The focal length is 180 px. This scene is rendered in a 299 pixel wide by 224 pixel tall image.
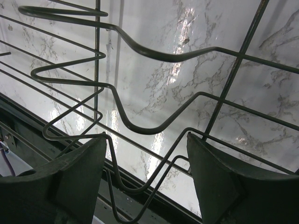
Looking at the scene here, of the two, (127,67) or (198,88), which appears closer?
(198,88)

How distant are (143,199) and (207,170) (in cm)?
18.4

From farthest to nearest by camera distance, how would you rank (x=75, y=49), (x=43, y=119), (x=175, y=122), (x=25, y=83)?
(x=43, y=119) → (x=25, y=83) → (x=75, y=49) → (x=175, y=122)

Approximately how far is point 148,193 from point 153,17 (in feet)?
0.67

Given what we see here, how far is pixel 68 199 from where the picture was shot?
7.9cm

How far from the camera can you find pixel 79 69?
0.684 ft

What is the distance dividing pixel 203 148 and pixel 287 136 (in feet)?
0.23

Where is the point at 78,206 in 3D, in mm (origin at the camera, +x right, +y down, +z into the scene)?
(-35, 47, 90)

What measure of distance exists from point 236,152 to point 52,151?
30.6cm

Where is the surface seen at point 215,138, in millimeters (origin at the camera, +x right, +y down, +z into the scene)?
(57, 22, 156)

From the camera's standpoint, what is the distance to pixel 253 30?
114mm

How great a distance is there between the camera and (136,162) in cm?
22.5

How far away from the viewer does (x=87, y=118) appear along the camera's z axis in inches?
9.19

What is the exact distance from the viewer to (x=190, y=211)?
21.2 centimetres

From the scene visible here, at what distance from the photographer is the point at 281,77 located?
0.384 ft

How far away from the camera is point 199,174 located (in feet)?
0.38

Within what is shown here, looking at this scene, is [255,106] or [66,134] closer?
[255,106]
